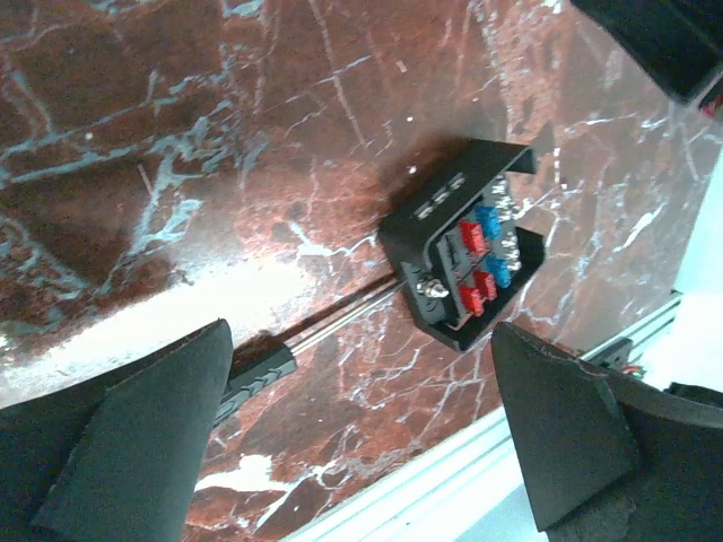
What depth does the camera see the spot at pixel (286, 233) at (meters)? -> The spot at pixel (286, 233) is at a depth of 0.186 meters.
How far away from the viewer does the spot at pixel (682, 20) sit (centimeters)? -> The depth of the spot at pixel (682, 20) is 17.8 centimeters.
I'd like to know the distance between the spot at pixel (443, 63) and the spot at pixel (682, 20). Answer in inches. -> Taking depth into account, the spot at pixel (443, 63) and the spot at pixel (682, 20) are 3.8 inches apart.
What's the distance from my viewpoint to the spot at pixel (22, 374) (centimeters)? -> The distance between the lens and the spot at pixel (22, 374) is 14.0 centimeters.
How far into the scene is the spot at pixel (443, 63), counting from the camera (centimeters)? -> The spot at pixel (443, 63) sits 21.1 centimeters from the camera.
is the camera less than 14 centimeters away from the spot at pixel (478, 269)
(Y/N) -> N
